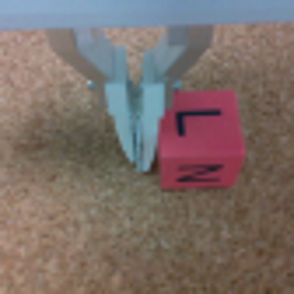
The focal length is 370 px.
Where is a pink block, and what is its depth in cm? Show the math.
Position in the image: (201, 145)
Endpoints: (159, 140), (243, 140)
Apparent size = 243 - 159 = 84 px
Real size ≈ 3.8 cm
Distance = focal length * real size / apparent size = 370 * 3.8 / 84 = 16.7 cm
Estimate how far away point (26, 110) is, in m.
0.21
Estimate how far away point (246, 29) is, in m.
0.23
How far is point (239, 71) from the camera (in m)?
0.22
